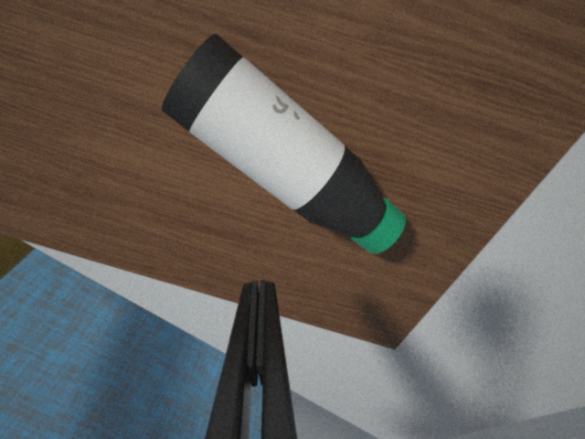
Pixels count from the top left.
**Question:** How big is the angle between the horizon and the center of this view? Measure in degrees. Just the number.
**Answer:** 52

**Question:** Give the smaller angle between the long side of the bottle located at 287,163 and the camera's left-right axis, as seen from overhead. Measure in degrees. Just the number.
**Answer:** 39

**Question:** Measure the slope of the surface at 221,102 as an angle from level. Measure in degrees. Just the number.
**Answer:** 24

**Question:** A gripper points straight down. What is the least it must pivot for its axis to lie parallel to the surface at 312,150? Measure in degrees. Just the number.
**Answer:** 41

